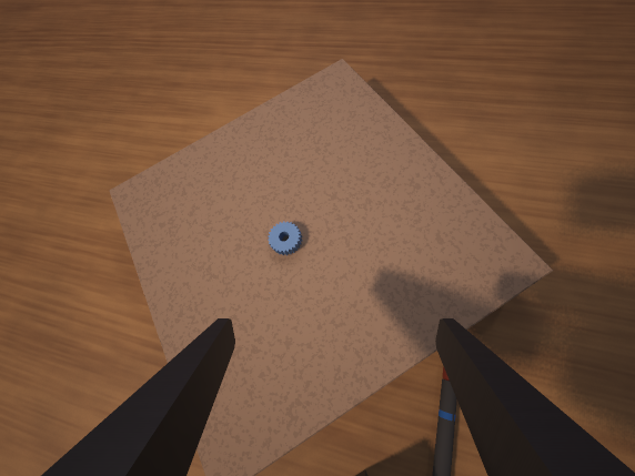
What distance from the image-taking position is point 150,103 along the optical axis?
0.332 meters

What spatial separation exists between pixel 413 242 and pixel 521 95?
20.8 centimetres

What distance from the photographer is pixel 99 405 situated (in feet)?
0.702

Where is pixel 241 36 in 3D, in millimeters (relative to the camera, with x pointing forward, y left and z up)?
(351, 93, 253)

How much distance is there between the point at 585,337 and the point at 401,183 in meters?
0.166

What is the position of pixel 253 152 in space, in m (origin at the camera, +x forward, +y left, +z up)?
(0.222, 0.050, 0.069)

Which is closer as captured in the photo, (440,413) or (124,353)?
(440,413)

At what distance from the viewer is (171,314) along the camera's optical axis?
0.183 metres

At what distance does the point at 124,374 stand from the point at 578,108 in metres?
0.455

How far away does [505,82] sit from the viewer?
26.0 centimetres

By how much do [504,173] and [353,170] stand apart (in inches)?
5.43

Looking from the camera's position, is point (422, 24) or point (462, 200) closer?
point (462, 200)

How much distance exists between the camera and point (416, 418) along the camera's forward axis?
0.569 ft

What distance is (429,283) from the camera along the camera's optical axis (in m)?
0.162

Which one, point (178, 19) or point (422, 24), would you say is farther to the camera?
point (178, 19)

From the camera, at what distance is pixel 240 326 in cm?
17.2

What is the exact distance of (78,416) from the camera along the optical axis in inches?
8.41
